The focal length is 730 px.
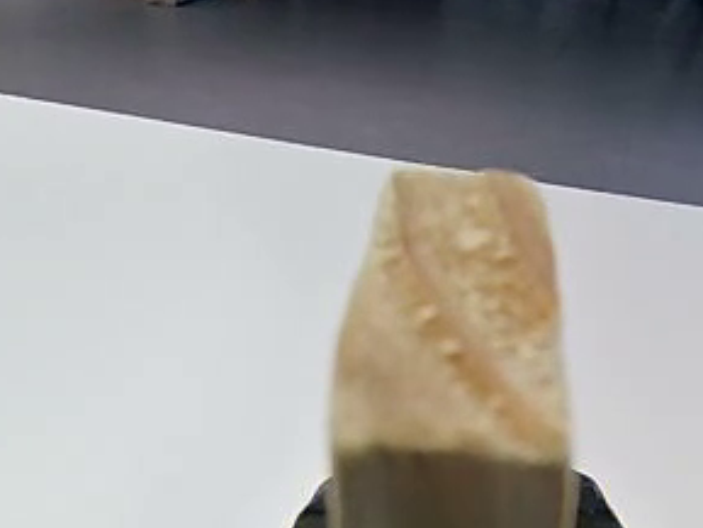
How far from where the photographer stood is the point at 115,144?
568 millimetres

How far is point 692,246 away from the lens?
1.400 feet

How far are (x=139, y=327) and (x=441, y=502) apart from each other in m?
0.313

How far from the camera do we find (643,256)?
41.5cm

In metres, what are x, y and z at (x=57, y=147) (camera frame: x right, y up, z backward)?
(-0.192, 0.072, -0.560)

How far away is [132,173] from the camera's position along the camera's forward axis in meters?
0.518

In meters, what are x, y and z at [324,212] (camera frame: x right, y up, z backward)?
(-0.015, 0.029, -0.467)

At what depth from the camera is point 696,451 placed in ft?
0.835

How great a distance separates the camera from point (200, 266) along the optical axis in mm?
399

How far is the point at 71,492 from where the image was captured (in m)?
0.247

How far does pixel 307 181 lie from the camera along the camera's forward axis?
0.515m

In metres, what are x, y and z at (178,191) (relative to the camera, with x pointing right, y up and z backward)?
(-0.102, 0.041, -0.492)

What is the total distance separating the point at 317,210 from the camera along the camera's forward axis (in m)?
0.471
